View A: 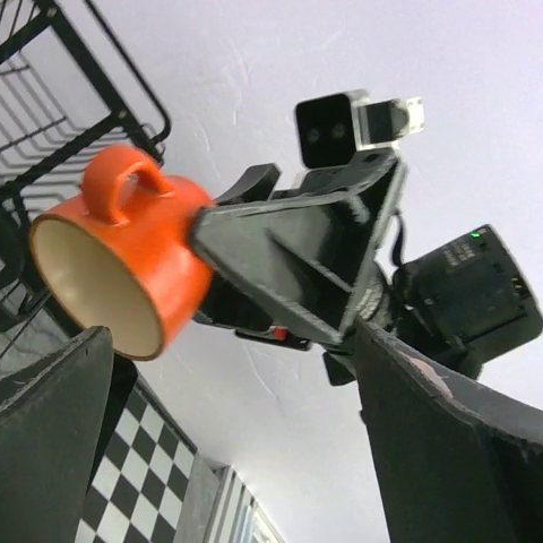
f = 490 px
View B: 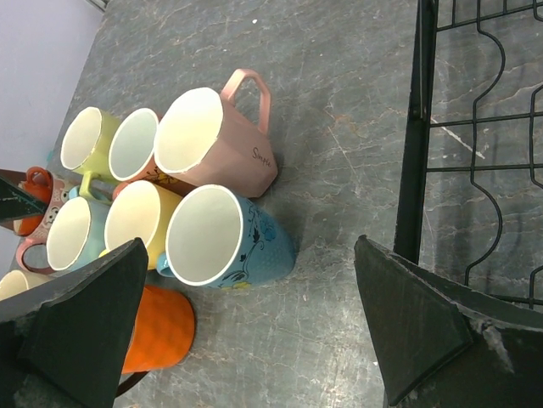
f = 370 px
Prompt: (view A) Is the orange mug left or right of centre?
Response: left

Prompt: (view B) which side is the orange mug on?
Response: left

